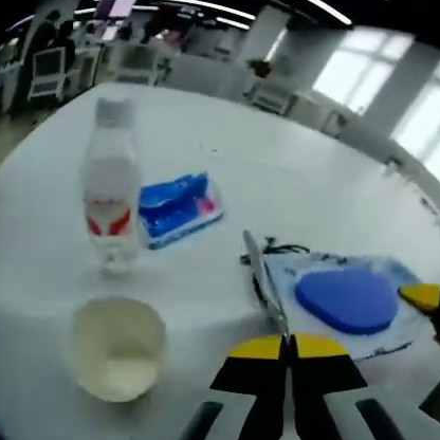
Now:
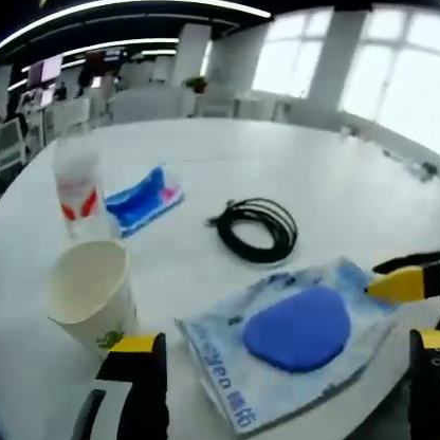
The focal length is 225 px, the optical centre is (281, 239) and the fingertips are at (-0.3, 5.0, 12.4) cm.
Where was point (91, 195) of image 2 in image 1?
[123, 216]
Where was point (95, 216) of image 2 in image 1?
[124, 235]
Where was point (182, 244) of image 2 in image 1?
[215, 276]
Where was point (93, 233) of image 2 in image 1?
[119, 250]
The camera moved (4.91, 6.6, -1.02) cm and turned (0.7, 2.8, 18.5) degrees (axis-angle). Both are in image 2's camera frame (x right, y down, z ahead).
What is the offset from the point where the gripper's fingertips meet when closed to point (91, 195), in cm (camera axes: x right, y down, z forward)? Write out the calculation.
Same point in image 1: (123, 216)
Lens distortion: too large to triangulate
Depth ≈ 15.6 cm
Right of the camera ≈ -18.4 cm
Down from the camera ≈ -4.3 cm
From the fingertips = (right, down, depth) - fingertips = (-18.4, -4.3, 15.6) - (-0.3, 5.0, 12.4) = (-18.1, -9.3, 3.2) cm
Would closing now pinch that exact spot? no
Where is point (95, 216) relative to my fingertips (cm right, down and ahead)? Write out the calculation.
Same point in image 1: (124, 235)
Lens distortion: too large to triangulate
Depth ≈ 17.0 cm
Right of the camera ≈ -18.9 cm
Down from the camera ≈ -2.3 cm
From the fingertips = (right, down, depth) - fingertips = (-18.9, -2.3, 17.0) - (-0.3, 5.0, 12.4) = (-18.6, -7.3, 4.6) cm
Would closing now pinch that exact spot? no
